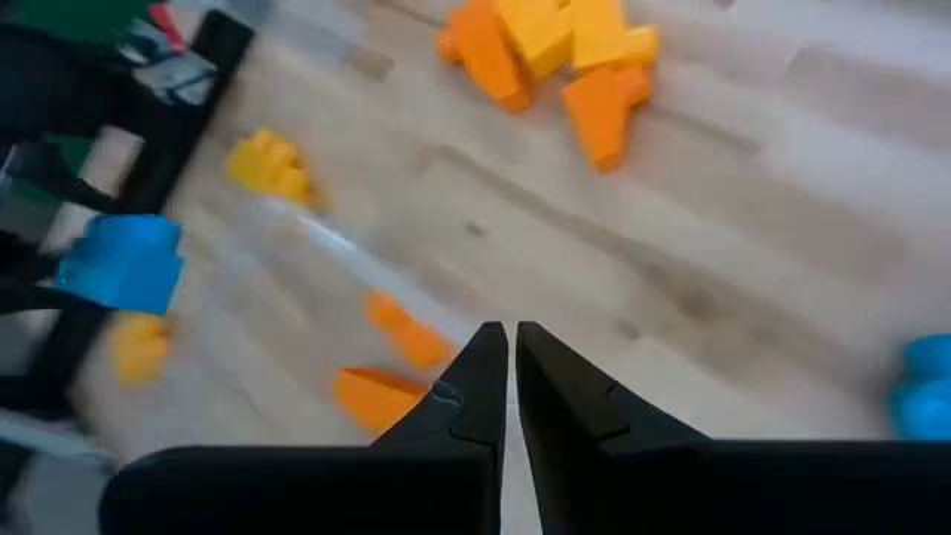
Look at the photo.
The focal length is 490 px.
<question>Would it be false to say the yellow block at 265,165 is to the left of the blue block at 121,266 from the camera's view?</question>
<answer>yes</answer>
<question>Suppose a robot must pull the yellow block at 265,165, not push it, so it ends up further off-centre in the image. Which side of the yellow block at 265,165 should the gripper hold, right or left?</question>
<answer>left</answer>
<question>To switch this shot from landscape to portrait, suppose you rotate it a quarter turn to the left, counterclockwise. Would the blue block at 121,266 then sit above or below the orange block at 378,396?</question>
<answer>below</answer>
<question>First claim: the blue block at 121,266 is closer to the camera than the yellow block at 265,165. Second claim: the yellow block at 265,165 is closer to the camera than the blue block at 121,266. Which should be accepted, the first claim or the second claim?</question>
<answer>the first claim</answer>
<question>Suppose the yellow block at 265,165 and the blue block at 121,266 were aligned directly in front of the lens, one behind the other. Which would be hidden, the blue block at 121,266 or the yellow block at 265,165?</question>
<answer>the yellow block</answer>
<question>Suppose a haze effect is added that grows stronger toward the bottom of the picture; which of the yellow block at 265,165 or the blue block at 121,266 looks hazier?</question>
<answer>the blue block</answer>
